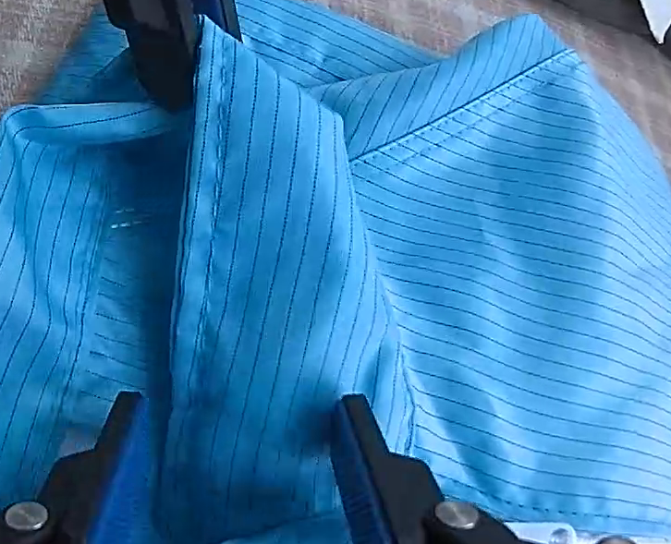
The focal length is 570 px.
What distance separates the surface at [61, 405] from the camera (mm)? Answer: It's roughly 136 millimeters from the lens.
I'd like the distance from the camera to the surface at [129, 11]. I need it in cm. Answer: Close to 12.0 centimeters.
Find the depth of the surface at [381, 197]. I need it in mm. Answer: It's 181 millimeters away.
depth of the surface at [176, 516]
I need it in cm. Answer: It's 13.5 centimeters away.
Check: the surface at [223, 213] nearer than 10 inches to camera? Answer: Yes.
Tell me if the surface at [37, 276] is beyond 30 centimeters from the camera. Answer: No.
